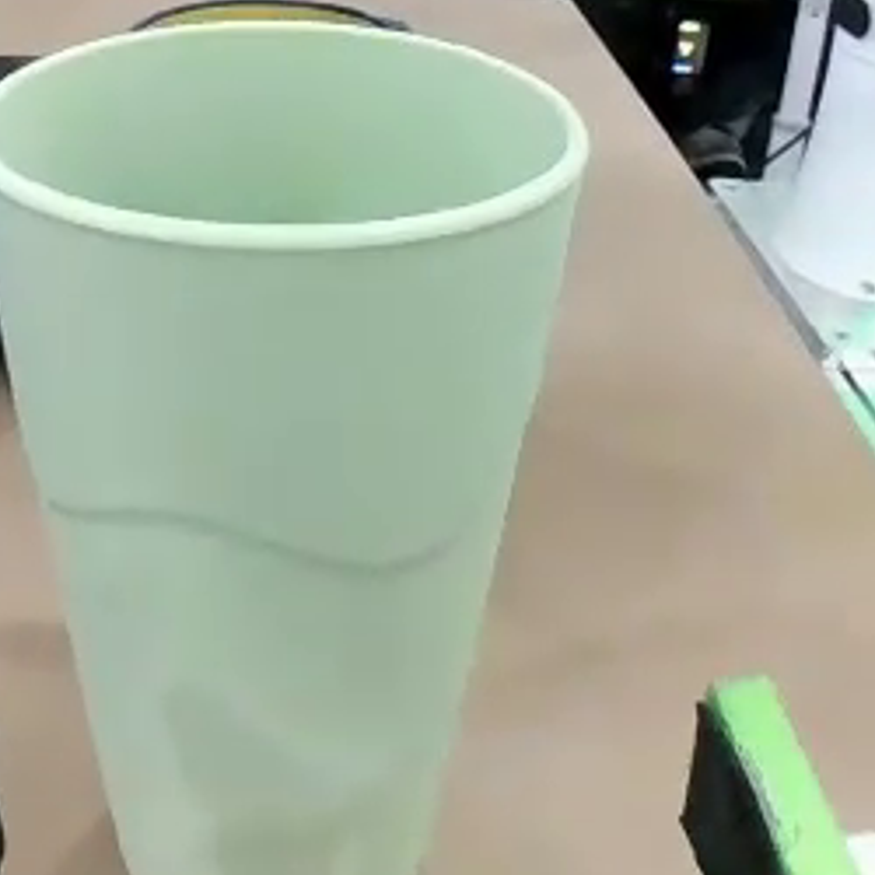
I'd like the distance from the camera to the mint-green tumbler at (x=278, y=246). 14 centimeters.
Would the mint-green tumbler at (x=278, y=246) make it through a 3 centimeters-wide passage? No.
